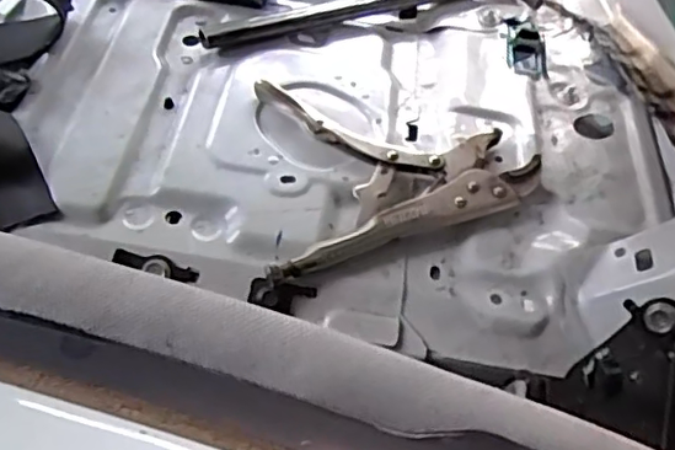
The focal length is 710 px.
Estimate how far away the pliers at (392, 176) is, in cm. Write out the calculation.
Edge pixels: (254, 83), (537, 181)
Actual span across the line of sight ≈ 21.8 cm
Span in the image = √((537 − 254)² + (181 − 83)²) = 299 px
Depth = focal length × actual span ÷ span in the image = 710 × 21.8 ÷ 299 = 51.8 cm
